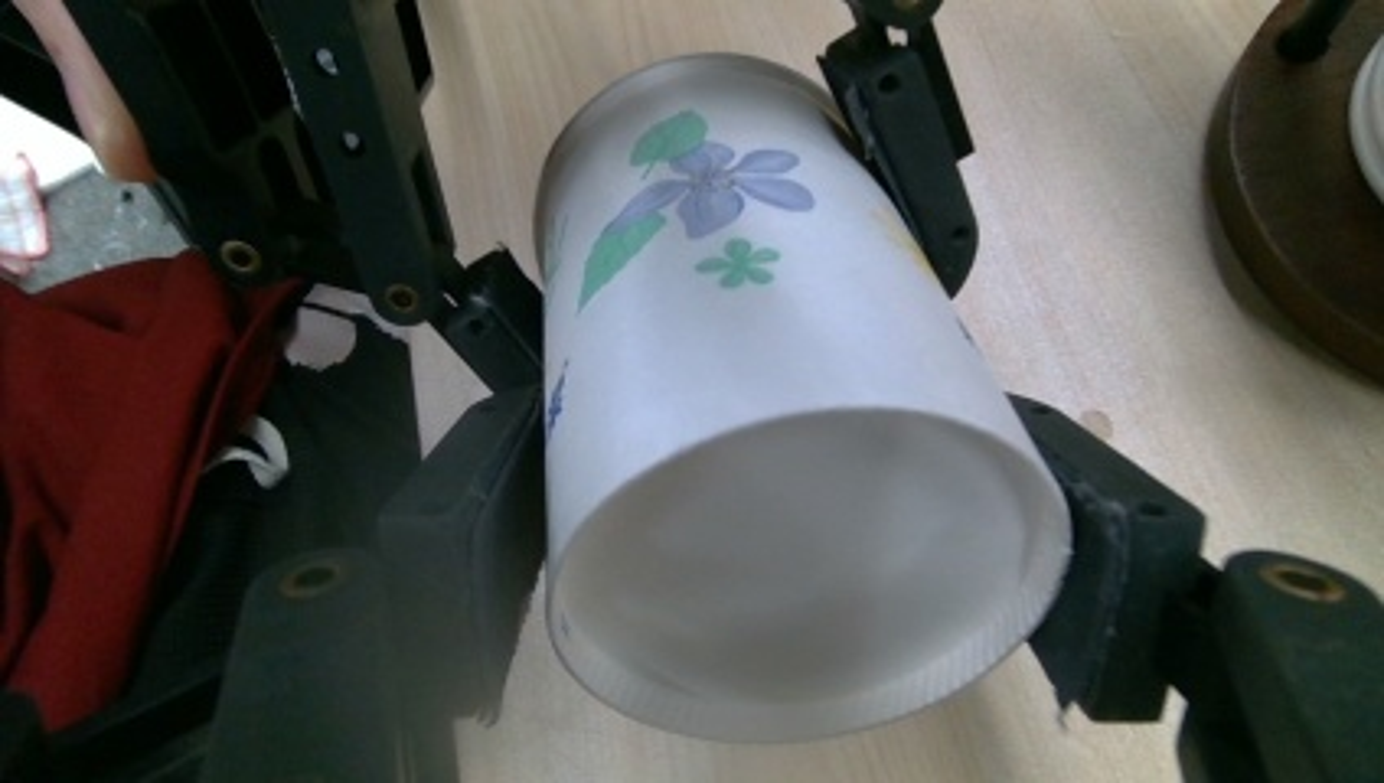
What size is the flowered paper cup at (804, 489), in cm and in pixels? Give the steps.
True span ≈ 8.5 cm
Edge pixels: (791, 73), (813, 735)
Apparent span = sqrt((813 - 791)^2 + (735 - 73)^2) = 662 px
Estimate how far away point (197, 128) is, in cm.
8.5
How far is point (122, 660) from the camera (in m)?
0.213
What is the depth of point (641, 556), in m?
0.063
